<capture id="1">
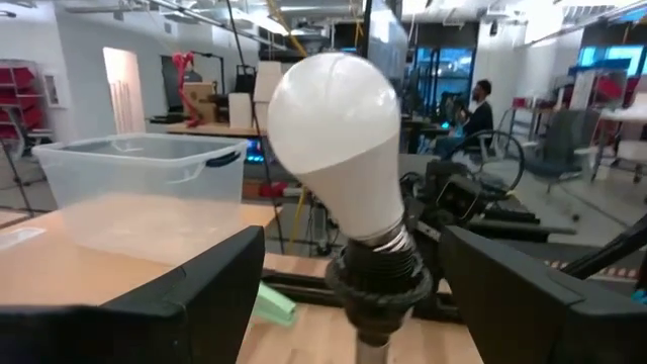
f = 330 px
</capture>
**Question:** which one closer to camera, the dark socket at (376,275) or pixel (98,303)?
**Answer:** dark socket at (376,275)

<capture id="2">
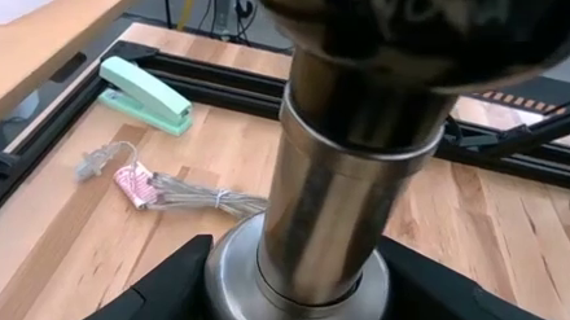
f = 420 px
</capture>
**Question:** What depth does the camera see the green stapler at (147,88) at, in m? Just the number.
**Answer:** 0.42

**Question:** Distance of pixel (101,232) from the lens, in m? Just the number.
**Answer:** 0.32

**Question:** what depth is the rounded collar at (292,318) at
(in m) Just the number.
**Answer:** 0.08

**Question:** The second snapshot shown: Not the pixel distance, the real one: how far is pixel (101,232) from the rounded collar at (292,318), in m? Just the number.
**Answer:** 0.29

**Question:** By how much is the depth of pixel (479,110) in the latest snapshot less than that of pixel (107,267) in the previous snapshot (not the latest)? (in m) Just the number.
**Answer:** 0.19

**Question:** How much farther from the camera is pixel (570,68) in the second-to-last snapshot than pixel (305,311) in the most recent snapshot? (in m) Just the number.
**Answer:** 4.90

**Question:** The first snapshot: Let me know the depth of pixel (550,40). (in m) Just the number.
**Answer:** 4.99

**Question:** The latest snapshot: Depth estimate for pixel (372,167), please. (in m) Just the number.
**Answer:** 0.06

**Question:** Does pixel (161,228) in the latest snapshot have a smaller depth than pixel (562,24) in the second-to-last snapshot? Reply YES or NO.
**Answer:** YES

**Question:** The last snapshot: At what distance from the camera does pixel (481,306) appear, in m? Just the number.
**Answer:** 0.07

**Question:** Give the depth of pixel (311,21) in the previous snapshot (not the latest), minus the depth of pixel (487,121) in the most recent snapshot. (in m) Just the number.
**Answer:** 5.12

